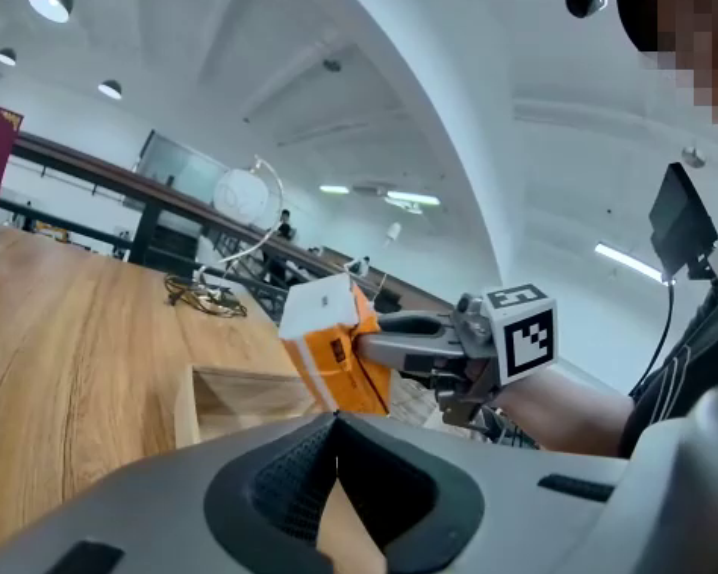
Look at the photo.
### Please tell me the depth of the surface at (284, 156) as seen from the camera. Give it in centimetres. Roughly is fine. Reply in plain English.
The range from the camera to the surface at (284, 156) is 596 centimetres.

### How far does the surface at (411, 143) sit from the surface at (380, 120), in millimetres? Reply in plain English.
Measured in 3D, the distance from the surface at (380, 120) to the surface at (411, 143) is 663 millimetres.

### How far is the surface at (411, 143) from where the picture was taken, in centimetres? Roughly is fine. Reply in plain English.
Seen from the camera, the surface at (411, 143) lies at a depth of 377 centimetres.

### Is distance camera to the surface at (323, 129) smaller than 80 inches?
No

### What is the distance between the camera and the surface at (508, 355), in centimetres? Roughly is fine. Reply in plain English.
The distance from the camera to the surface at (508, 355) is 18 centimetres.

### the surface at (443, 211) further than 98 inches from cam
Yes

